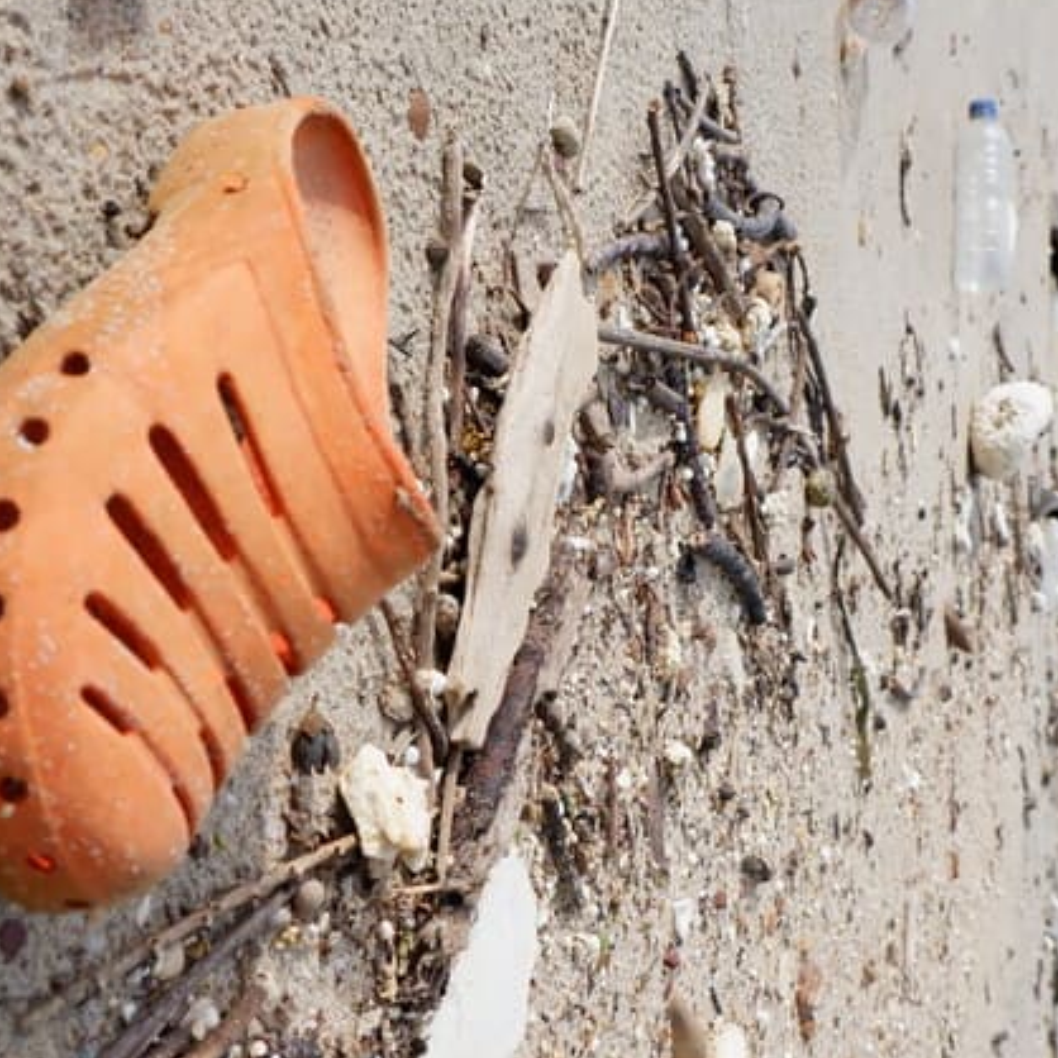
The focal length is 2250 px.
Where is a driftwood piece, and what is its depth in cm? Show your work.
Location: (520, 497)
Edge pixels: (464, 745), (575, 259)
Size in pixels = √((575 - 464)² + (745 - 259)²) = 499 px
Actual size ≈ 19.1 cm
Distance from the camera = focal length · actual size / size in pixels = 2250 · 19.1 / 499 = 86.1 cm
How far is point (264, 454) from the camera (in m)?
0.62
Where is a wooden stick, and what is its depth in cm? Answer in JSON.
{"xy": [155, 1006], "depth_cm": 67.2}
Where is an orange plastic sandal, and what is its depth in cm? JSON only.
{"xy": [163, 517], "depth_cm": 59.8}
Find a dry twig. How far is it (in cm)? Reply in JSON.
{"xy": [611, 24], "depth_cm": 98.4}
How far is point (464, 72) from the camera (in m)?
0.86
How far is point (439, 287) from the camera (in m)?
0.84
